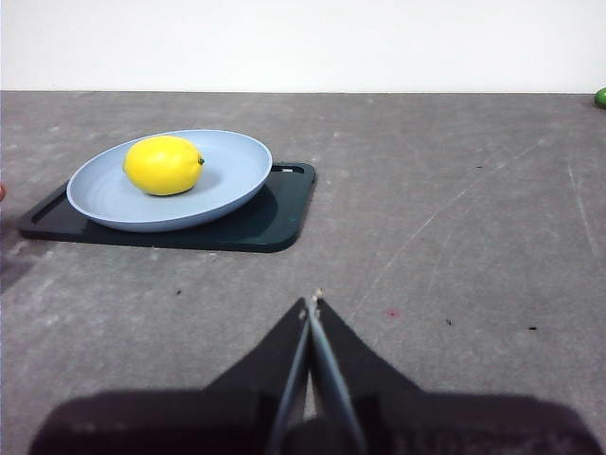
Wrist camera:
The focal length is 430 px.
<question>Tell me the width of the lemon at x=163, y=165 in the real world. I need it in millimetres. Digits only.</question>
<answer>72</answer>
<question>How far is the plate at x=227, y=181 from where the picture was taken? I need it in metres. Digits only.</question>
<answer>0.451</answer>
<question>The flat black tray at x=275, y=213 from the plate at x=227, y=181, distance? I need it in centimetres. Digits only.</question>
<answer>8.0</answer>
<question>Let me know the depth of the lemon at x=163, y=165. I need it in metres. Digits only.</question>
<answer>0.398</answer>
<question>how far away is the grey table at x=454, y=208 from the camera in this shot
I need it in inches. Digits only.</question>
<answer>16.1</answer>
